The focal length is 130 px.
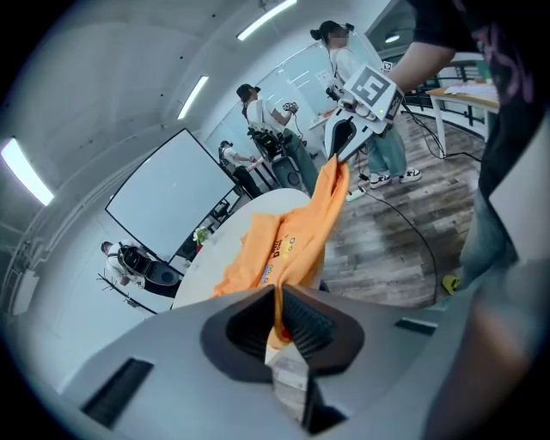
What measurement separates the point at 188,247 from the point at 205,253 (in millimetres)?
1117

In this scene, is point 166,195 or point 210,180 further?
point 210,180

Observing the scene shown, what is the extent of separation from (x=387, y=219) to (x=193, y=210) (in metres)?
1.862

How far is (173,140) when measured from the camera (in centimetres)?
100.8

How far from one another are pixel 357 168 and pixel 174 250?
2.583 m

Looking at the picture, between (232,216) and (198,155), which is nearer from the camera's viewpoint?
(232,216)

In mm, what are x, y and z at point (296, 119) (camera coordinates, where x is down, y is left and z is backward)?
(-2588, -547, -2762)

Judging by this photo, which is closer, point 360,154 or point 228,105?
point 360,154

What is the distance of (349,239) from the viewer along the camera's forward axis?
1.045 m

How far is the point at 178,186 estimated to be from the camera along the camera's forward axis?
3.672 ft

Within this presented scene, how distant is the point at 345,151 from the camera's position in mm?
223

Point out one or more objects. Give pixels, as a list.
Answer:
- orange cloth [288,250]

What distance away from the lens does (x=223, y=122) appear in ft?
10.149

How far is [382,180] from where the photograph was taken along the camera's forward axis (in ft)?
3.686

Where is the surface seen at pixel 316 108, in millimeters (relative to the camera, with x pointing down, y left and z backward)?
(-2744, -1002, -2465)

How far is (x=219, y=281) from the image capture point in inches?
18.24

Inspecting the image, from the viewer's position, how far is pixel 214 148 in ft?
12.242

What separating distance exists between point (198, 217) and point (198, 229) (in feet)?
2.043
